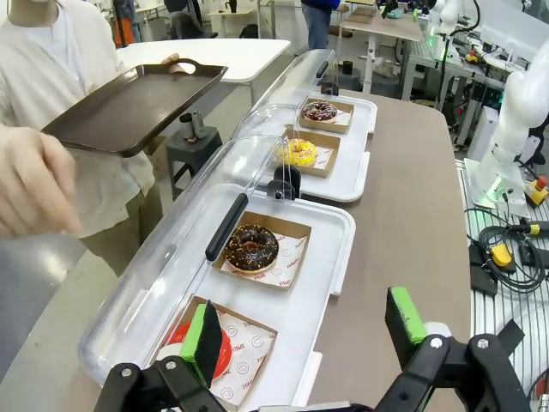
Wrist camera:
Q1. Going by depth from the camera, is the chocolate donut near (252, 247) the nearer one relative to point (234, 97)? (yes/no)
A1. Yes

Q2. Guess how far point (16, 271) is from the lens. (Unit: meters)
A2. 1.48

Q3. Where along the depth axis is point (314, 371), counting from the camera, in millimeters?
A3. 381

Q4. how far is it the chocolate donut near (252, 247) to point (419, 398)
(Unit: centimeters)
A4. 46

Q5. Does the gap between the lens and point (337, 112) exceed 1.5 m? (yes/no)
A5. No

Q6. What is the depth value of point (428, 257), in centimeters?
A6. 53

